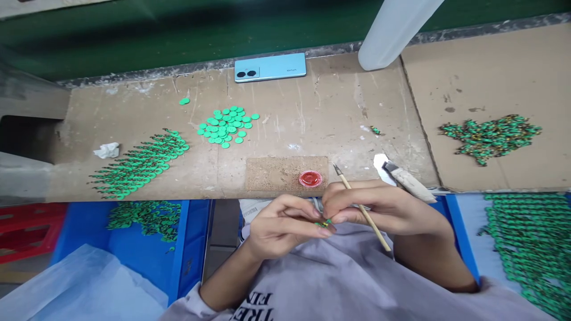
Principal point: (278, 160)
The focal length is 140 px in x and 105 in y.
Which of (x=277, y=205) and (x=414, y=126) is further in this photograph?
(x=414, y=126)

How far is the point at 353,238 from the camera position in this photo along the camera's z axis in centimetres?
30.9

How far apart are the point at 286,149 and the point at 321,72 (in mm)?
237

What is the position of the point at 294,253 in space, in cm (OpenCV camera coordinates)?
(3.4, 25.9, 29.8)

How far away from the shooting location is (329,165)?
274 mm

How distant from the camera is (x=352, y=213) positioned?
0.146 metres

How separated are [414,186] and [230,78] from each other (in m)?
0.475

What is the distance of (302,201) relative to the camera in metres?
0.165

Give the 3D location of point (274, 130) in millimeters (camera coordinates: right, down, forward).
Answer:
(-7, -84, 300)

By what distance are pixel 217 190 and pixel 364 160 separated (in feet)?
0.982

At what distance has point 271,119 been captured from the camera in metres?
0.306

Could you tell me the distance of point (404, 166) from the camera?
0.845ft

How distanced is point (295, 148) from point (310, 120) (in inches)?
3.34

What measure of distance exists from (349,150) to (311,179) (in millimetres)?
104

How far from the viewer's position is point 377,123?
0.277 meters

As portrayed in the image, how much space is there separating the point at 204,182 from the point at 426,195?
40.9cm

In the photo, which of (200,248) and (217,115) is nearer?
(217,115)

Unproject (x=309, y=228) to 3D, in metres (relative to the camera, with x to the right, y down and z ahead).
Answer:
(0.032, 0.090, 0.141)

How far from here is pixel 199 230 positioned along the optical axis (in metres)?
0.472

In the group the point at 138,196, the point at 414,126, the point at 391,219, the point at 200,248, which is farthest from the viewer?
the point at 200,248

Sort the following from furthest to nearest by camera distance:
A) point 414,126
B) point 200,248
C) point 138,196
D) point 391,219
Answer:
point 200,248 → point 138,196 → point 414,126 → point 391,219

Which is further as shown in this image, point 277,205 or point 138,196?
point 138,196

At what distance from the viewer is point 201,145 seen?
0.313m
